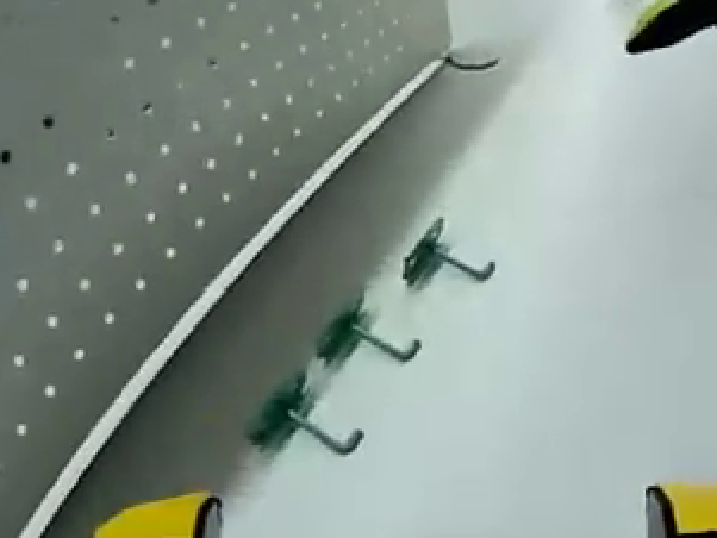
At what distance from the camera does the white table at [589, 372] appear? 0.220 metres.
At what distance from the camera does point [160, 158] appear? 0.251 metres.
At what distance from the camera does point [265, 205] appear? 0.334 metres.
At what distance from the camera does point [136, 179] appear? 0.241 metres.
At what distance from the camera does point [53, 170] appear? 0.197 metres.
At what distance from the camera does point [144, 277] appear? 0.260 metres.
